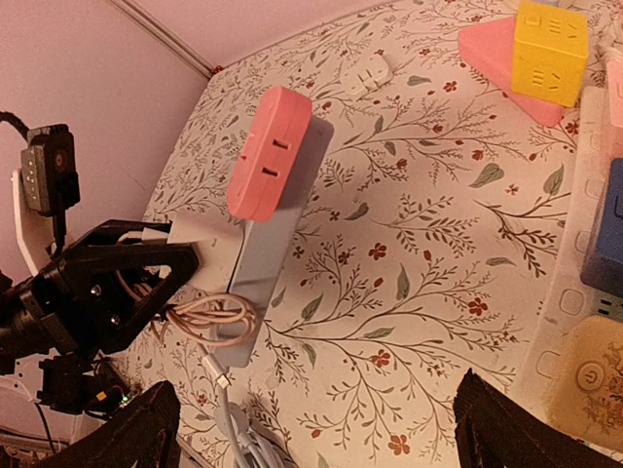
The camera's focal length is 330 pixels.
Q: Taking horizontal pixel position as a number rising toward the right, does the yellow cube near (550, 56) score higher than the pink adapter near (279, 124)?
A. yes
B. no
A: A
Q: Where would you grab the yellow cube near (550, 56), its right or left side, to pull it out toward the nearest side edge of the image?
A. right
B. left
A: A
